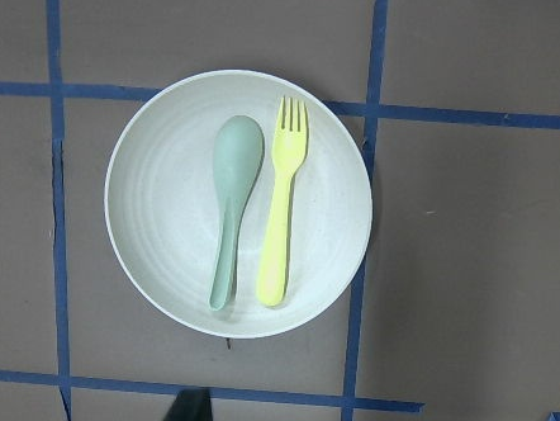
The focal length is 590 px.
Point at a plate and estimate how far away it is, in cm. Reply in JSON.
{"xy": [160, 187], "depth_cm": 44.9}
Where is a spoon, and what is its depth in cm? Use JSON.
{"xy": [238, 142], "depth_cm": 43.6}
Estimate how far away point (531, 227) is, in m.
0.45
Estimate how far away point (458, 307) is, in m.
0.47
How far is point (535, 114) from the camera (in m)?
0.43
